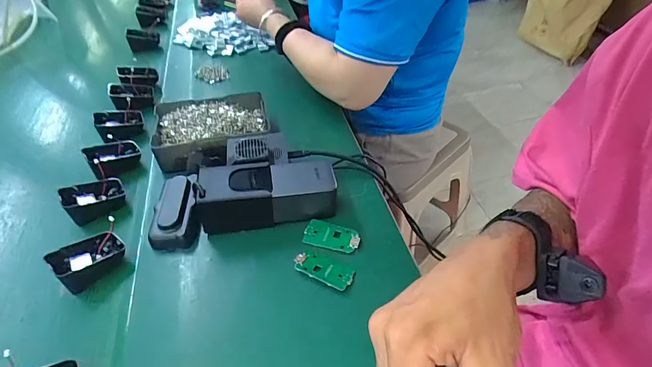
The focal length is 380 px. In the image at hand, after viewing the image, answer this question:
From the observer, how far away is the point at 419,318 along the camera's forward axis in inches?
8.25

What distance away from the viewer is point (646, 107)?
0.24 meters

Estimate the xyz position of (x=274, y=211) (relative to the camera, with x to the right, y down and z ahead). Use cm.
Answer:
(-6.0, 3.3, 43.8)

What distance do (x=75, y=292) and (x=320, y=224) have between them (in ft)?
0.89

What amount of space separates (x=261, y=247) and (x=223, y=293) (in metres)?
0.07

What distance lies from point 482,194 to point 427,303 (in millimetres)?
1358

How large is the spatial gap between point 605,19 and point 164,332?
2462mm

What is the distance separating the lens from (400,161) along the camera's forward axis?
76.1 centimetres

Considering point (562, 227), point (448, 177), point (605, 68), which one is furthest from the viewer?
point (448, 177)

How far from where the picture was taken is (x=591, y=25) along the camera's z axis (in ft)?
6.50

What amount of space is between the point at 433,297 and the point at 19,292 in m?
0.45

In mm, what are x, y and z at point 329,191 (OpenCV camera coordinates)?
(4, 9, 435)

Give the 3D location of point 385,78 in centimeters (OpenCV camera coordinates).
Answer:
(9.3, -16.4, 59.0)

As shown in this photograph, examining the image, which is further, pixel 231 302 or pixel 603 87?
pixel 231 302

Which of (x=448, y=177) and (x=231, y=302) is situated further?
(x=448, y=177)

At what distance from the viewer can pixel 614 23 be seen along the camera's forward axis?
1.96 m

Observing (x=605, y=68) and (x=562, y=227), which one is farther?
(x=562, y=227)

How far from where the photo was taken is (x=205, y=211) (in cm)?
41.6

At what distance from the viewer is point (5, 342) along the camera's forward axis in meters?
0.38

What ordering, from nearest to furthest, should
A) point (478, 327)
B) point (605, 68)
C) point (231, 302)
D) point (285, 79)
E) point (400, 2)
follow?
1. point (478, 327)
2. point (605, 68)
3. point (231, 302)
4. point (400, 2)
5. point (285, 79)

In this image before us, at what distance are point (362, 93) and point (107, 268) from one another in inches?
16.52

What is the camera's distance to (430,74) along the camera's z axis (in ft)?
2.25

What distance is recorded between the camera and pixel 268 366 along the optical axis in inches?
13.26
